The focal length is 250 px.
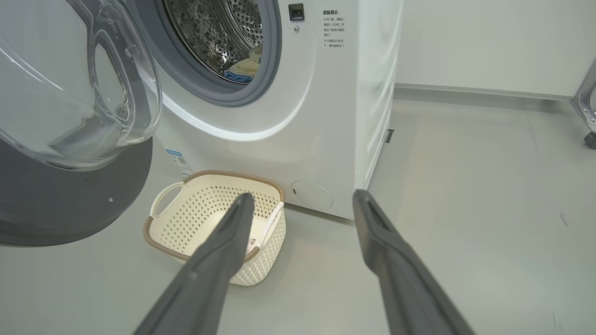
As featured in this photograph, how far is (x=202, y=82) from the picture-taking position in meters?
0.548

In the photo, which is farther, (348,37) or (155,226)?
(155,226)

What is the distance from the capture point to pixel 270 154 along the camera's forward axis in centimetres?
55.9

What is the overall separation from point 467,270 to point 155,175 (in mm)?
954

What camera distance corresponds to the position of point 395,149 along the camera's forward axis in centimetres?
80.3

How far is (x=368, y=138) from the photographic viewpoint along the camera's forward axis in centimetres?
53.0

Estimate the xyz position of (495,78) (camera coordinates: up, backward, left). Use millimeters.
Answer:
(304, -822, -668)

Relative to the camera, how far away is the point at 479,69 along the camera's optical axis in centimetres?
82.3

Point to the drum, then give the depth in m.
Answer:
[209,20], 0.640 m

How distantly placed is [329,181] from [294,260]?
0.199m

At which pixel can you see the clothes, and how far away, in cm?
(241, 71), 64.9 cm

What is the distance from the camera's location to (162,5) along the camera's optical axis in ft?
1.648

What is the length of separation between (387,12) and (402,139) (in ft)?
1.577

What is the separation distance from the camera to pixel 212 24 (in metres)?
0.649

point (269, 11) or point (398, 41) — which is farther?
point (398, 41)

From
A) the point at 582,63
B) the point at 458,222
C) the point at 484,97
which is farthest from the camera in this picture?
the point at 484,97

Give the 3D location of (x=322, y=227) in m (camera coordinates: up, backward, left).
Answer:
(-0.149, -0.627, -0.061)

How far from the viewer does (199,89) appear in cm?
54.2

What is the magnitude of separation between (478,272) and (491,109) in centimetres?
67.7
